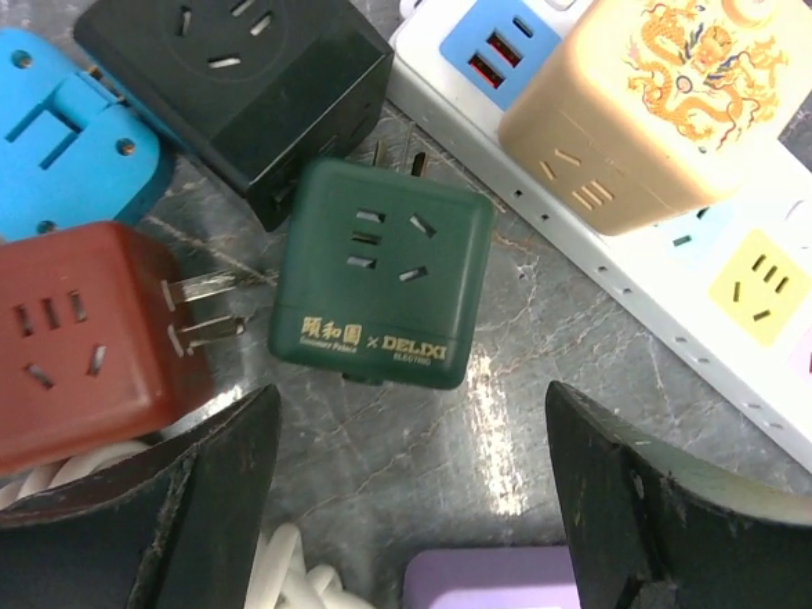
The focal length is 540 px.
Input: If the green cube near <381, 269> were shoved sideways into the beige cube near <660, 97>, which side of the green cube near <381, 269> would take the hit, left or right, as the camera sees it?
Output: right
Input: Suppose someone at the camera is told the beige cube near <660, 97> is rightward of the green cube near <381, 269>. Were they told the truth?
Output: yes
Input: If the photo is trimmed a little at a time from the bottom, which of the green cube near <381, 269> or the beige cube near <660, 97> gets cut off first?
Output: the green cube
